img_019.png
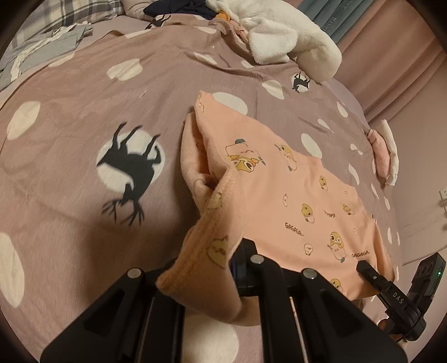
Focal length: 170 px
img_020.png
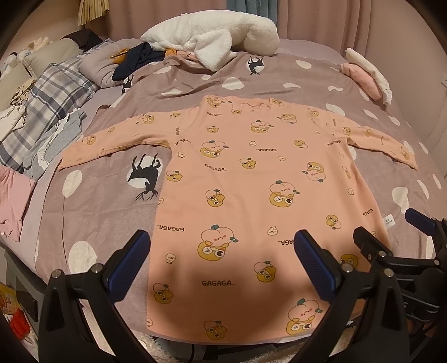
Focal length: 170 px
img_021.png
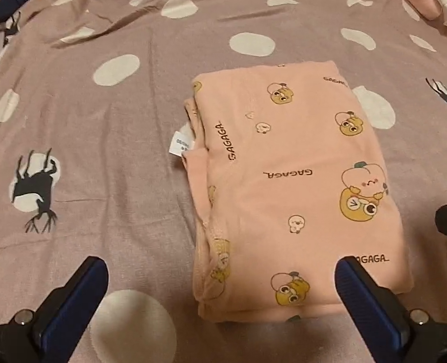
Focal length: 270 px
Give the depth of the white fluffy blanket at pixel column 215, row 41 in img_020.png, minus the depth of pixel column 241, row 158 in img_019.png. 29.6 cm
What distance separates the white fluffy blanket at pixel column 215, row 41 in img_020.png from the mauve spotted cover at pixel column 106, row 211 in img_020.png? 61.3 cm
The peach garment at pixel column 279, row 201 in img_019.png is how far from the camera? 15.8 cm
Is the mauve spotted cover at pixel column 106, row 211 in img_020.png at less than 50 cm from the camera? Yes
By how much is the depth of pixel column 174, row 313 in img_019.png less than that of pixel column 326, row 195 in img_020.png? 17.5 cm
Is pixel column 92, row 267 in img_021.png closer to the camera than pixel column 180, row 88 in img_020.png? Yes
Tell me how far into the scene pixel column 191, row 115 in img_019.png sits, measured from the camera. 19.6 cm
